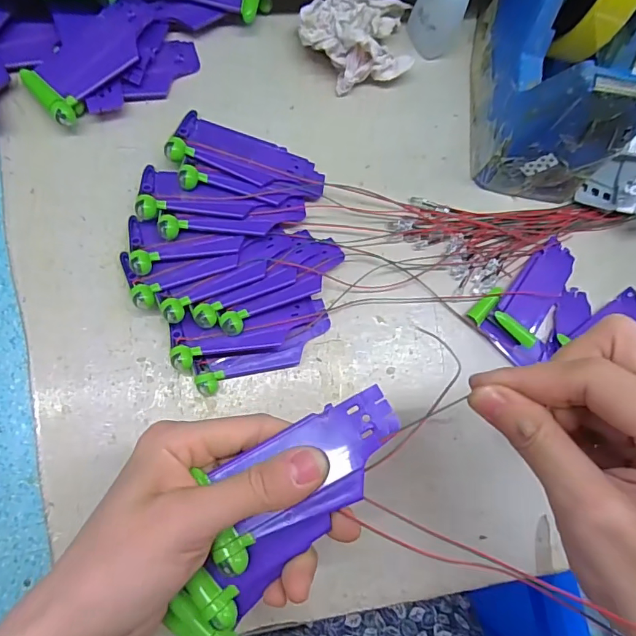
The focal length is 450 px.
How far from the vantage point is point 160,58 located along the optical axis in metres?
0.30

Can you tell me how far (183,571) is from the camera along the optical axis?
5.90 inches

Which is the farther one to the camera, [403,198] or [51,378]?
[403,198]

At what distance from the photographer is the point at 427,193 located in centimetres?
32.6

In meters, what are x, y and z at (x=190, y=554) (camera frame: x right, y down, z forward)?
(-0.046, 0.084, 0.150)

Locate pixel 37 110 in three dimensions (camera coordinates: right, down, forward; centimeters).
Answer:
(-17.9, -13.1, 28.7)

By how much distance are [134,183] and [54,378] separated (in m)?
0.13

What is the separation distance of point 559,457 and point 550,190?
0.765 feet

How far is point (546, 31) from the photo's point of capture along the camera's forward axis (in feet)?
0.96

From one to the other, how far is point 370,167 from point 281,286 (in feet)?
0.37

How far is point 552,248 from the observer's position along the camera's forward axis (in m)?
0.33

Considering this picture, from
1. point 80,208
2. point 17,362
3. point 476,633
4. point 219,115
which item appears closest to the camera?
point 17,362

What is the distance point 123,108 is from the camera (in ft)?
0.97

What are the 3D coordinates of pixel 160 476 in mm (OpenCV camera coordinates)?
(-62, 62, 169)

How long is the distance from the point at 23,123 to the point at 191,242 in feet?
0.44

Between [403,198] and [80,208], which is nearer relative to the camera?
[80,208]

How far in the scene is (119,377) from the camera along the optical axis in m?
0.26

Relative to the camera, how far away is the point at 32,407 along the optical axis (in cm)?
25.0

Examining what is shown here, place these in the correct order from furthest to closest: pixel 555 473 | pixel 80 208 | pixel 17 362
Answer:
pixel 80 208, pixel 17 362, pixel 555 473

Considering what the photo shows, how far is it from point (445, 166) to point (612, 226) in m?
0.13

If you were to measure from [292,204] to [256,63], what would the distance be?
10.7 centimetres

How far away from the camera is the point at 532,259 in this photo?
0.32 metres

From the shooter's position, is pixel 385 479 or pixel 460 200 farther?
pixel 460 200
